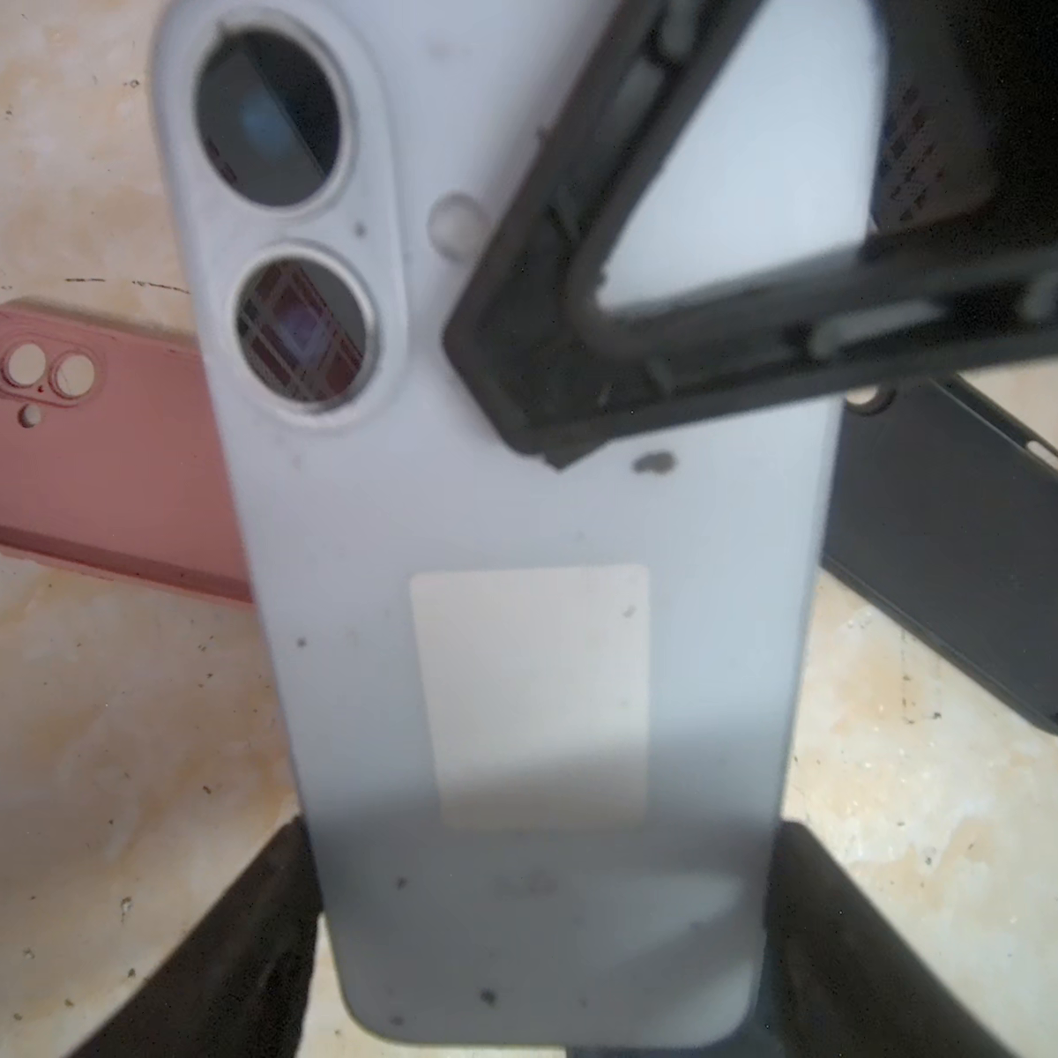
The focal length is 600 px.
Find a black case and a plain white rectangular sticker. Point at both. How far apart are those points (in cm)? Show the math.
Black case: at (994, 567), depth ≈ 19.8 cm
Plain white rectangular sticker: at (531, 697), depth ≈ 7.8 cm
Difference across the image ≈ 15.2 cm
Depth difference = 19.8 − 7.8 = 12.0 cm
Straight-line distance = √(difference across the image² + depth difference²) = √(15.2² + 12.0²) = 19.4 cm
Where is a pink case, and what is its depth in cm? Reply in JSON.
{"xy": [77, 459], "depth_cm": 20.2}
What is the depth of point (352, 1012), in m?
0.10
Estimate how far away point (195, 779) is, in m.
0.19
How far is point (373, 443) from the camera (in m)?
0.07
